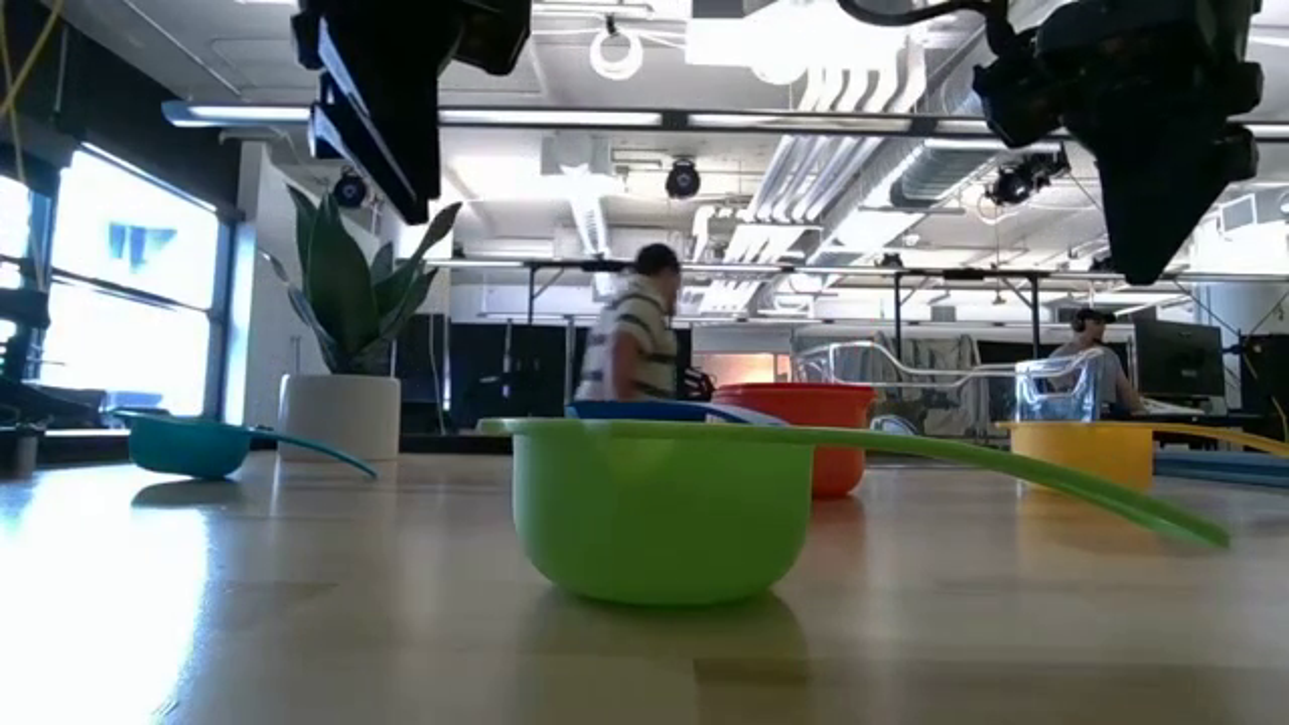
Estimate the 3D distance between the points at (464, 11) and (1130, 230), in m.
0.340
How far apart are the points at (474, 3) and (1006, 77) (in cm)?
27.5
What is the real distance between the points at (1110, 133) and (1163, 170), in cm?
2.8
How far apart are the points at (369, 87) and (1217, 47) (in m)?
0.340
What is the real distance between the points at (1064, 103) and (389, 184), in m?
0.358
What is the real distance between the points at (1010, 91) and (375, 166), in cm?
33.4
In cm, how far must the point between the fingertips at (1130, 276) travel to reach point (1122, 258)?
1.7
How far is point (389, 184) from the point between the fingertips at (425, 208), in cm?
2.5
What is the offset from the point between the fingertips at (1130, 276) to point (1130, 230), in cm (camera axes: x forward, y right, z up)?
-1.4, -1.1, 2.0
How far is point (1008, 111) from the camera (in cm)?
36.1
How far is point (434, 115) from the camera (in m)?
0.296
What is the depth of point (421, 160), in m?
0.295
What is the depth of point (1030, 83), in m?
0.347
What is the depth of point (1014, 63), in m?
0.337
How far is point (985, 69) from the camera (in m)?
0.347
